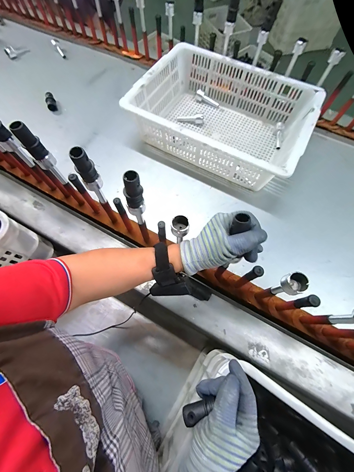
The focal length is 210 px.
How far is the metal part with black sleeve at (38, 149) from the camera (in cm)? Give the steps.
Edges: (13, 121), (66, 184)
Real span ≈ 16.0 cm
Span in pixels = √((66 - 13)² + (184 - 121)²) = 82 px
Distance from the camera = focal length × real span / span in pixels = 210 × 16.0 / 82 = 41.0 cm
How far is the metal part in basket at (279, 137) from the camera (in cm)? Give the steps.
Edges: (280, 122), (280, 149)
Real span ≈ 9.1 cm
Span in pixels = 149 - 122 = 27 px
Distance from the camera = focal length × real span / span in pixels = 210 × 9.1 / 27 = 70.8 cm
